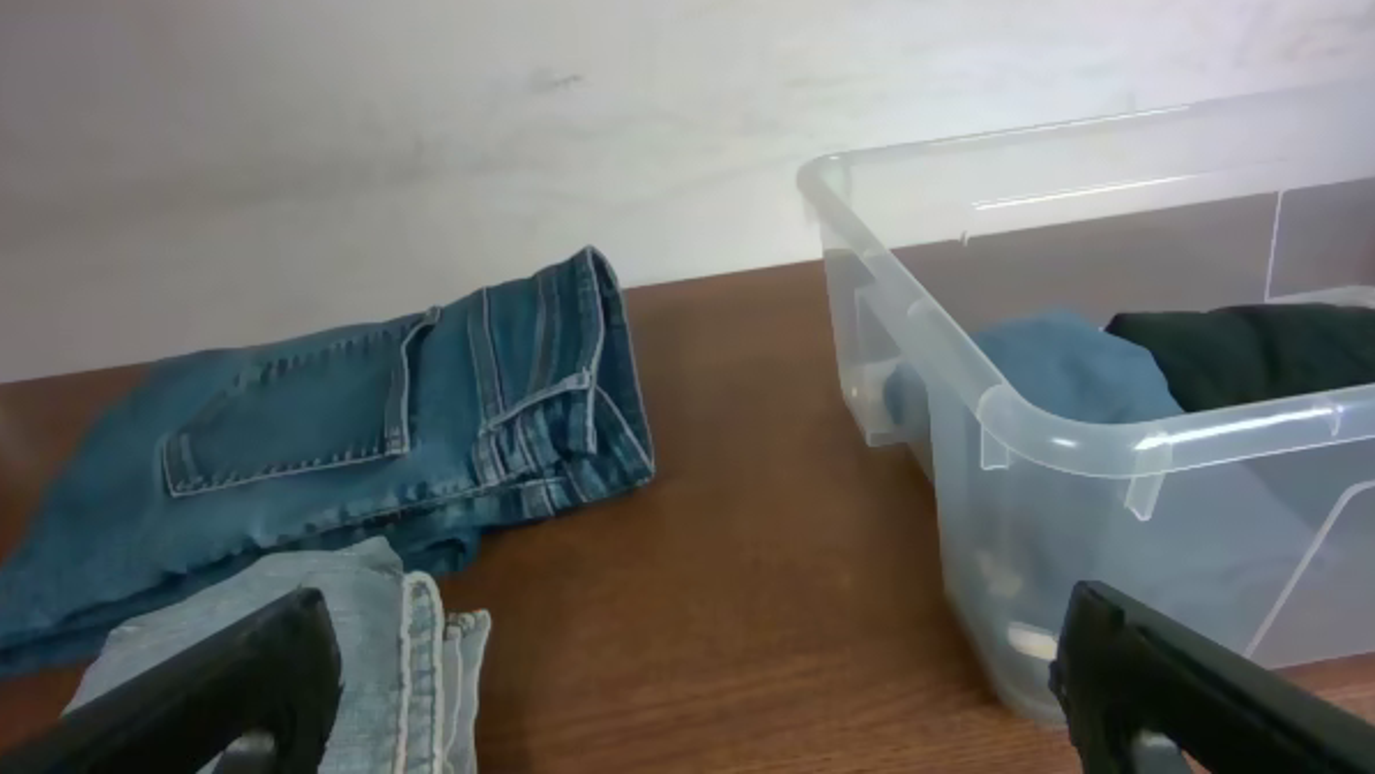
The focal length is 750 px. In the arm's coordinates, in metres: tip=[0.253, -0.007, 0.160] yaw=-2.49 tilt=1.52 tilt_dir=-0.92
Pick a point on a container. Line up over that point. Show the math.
Container: at (1118, 443)
Where the gripper would land: below the image
Error right in the image ≈ 0.096 m
Error up in the image ≈ 0.080 m
Image right, in the arm's axes = (cos(yaw), sin(yaw)) = (cos(-2.49), sin(-2.49)) = (-0.795, -0.606)
Image up, in the arm's axes = (-sin(yaw), cos(yaw)) = (0.606, -0.795)
Move = error right × image right + error up × image up = 0.096 × (-0.795, -0.606) + 0.080 × (0.606, -0.795) = (-0.028, -0.122) m
Goal = tip + move = (0.253, -0.007) + (-0.028, -0.122) = (0.225, -0.129) m
Distance to move = √((-0.028)² + (-0.122)²) = 0.125 m
Lined up to begin with (within 0.02 m)? 0.125 ≥ 0.02, so no
